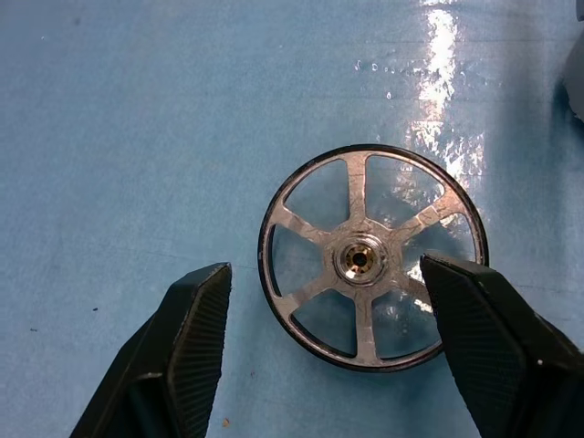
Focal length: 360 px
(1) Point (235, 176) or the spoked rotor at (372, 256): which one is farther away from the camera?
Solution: point (235, 176)
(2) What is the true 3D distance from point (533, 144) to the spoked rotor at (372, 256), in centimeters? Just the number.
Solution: 9.4
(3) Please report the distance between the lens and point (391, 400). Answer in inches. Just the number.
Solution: 5.3
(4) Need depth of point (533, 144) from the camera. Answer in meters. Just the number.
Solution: 0.151
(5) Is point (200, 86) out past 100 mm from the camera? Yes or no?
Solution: Yes.
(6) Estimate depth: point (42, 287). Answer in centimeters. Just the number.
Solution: 19.6
